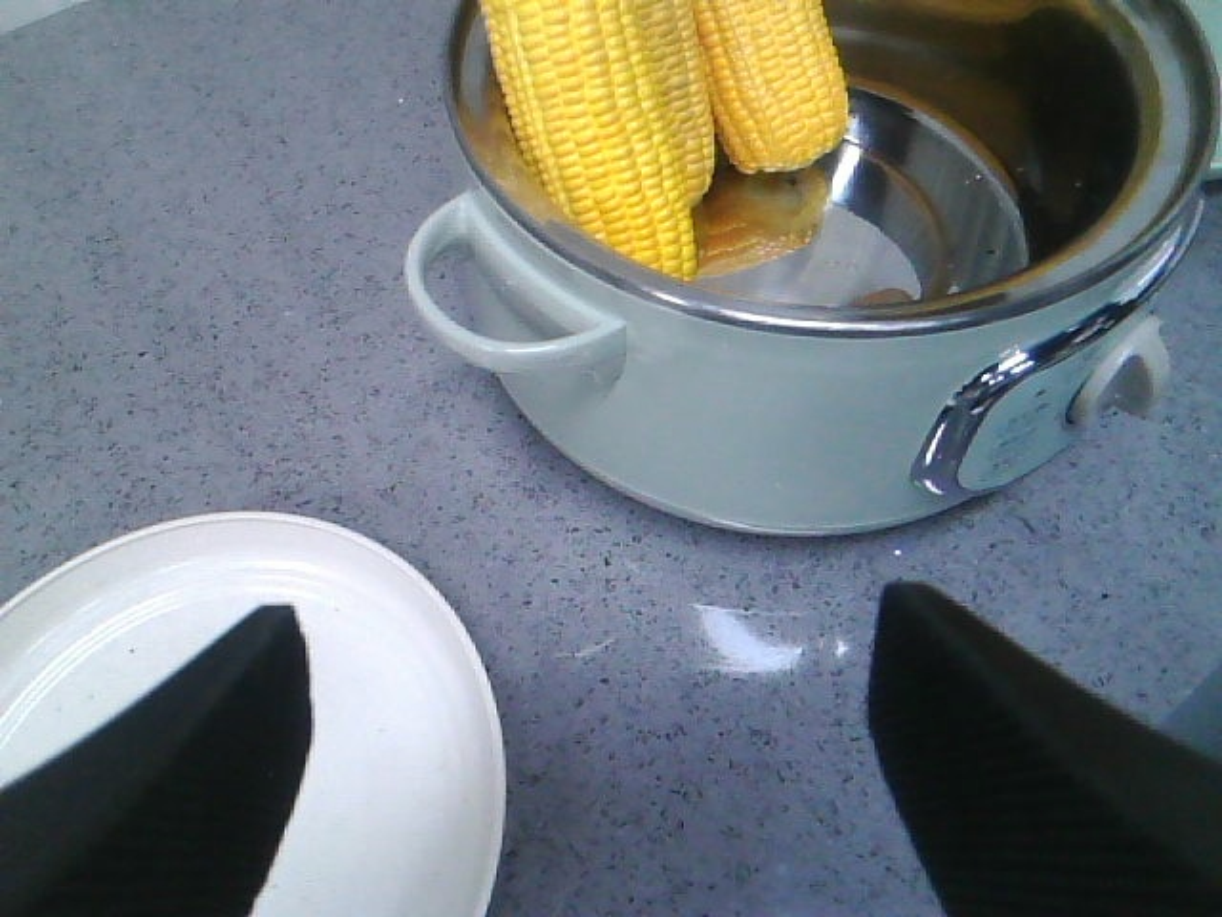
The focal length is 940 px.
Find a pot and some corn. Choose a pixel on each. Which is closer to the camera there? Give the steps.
Pot: at (867, 381), depth: about 25.5 cm
Corn: at (778, 90), depth: about 34.7 cm
Compare the depths: 25.5 < 34.7
Closer: pot
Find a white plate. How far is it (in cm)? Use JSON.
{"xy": [396, 822], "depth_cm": 29.7}
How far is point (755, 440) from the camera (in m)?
0.28
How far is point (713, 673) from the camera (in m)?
0.33
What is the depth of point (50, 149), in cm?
48.9
